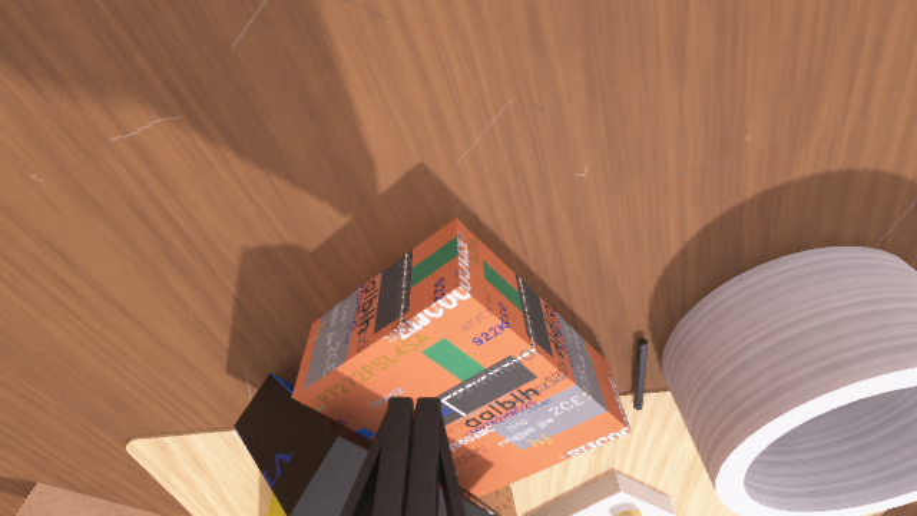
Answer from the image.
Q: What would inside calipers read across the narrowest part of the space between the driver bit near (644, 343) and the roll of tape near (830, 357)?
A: 0.3 inches
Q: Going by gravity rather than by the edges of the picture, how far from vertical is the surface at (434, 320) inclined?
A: 90°
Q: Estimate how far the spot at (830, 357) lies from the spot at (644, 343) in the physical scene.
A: 2.3 inches
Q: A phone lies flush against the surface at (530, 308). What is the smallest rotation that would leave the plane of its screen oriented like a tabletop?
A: 90°
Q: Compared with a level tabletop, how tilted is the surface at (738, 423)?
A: 90°
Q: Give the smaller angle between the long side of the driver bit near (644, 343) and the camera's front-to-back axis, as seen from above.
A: 9°
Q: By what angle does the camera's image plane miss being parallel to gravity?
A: 51°
